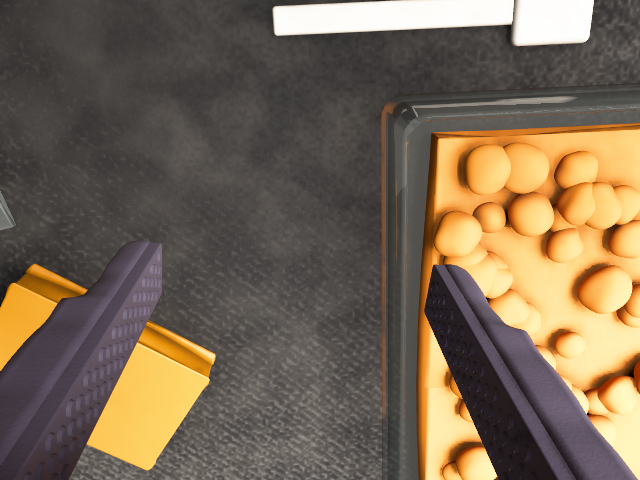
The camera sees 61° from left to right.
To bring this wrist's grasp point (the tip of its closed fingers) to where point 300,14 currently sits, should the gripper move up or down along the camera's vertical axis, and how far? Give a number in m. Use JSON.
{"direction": "up", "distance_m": 0.157}

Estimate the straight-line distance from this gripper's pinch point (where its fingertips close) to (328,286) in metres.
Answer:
0.27

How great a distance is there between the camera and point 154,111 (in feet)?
1.24

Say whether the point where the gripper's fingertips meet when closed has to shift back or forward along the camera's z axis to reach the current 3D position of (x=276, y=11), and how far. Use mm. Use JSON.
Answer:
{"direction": "forward", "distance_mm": 184}

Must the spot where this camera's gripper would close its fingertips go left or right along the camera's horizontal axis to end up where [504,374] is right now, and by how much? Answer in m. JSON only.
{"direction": "right", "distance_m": 0.045}

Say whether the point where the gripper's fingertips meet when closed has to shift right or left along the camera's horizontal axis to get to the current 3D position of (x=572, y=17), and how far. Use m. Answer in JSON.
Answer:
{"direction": "right", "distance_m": 0.170}

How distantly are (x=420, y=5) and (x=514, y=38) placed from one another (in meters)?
0.07

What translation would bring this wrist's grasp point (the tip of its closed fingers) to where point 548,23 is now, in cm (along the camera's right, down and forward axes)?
(15.5, -15.2, 18.8)

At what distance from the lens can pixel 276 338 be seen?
0.45 m

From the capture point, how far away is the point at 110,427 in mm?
433

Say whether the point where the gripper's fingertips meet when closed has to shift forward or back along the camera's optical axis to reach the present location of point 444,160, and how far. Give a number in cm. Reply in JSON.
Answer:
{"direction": "forward", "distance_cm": 19.8}

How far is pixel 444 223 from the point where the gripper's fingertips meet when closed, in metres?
0.22

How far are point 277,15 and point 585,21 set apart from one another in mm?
200

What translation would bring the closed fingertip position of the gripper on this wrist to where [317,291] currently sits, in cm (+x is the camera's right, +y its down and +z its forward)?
(0.5, 2.9, 26.4)

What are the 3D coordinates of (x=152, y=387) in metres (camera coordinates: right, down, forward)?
(-0.128, 0.113, 0.420)

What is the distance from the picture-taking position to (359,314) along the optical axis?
1.447 ft

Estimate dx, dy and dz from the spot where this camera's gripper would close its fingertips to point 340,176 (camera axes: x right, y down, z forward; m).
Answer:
(0.022, -0.058, 0.231)

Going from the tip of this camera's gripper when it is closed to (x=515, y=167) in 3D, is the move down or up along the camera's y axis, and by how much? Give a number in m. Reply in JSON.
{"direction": "up", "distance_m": 0.058}

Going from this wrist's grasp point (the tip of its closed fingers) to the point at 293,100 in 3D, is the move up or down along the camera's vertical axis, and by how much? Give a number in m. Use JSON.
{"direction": "up", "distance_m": 0.108}
